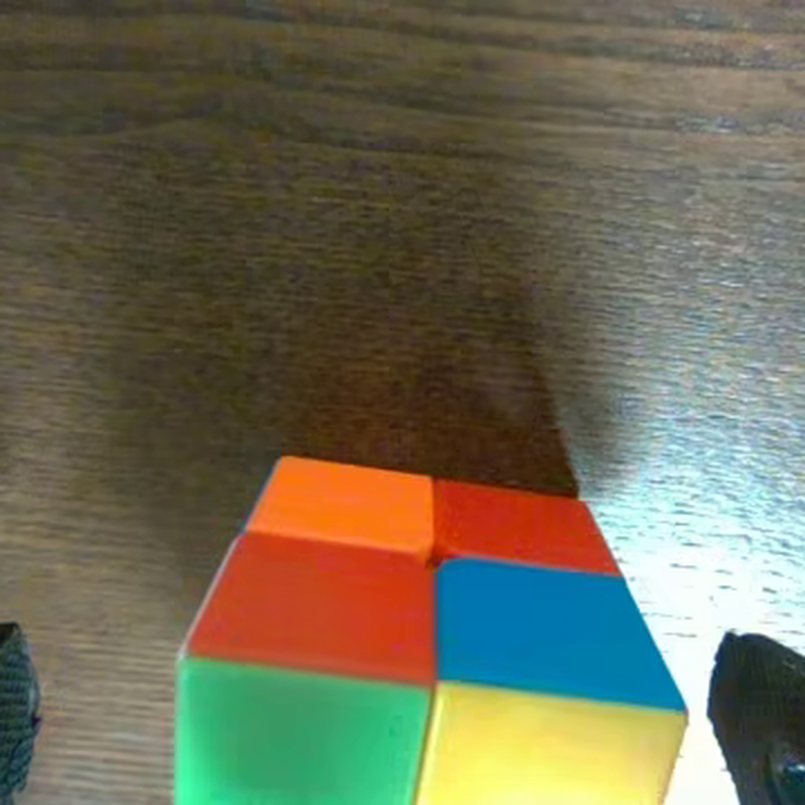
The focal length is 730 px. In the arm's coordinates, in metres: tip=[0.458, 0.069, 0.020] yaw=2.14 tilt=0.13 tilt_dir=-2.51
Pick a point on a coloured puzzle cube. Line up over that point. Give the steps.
Coloured puzzle cube: pixel (421, 660)
Where the gripper would land: (381, 666)
Gap right in the picture: about 0.004 m
Gap up in the picture: about 0.015 m
Picture right, in the arm's axes = (cos(yaw), sin(yaw)) = (cos(2.14), sin(2.14)) = (-0.539, 0.842)
Picture up, in the arm's axes = (-sin(yaw), cos(yaw)) = (-0.842, -0.539)
Move = gap right * picture right + gap up * picture up = 0.004 * (-0.539, 0.842) + 0.015 * (-0.842, -0.539) = (-0.015, -0.005) m
Goal = tip + move = (0.458, 0.069) + (-0.015, -0.005) = (0.443, 0.064) m
Distance to move = sqrt((-0.015)^2 + (-0.005)^2) = 0.016 m
Lined up before moving (within 0.02 m)? 0.016 < 0.02, so yes
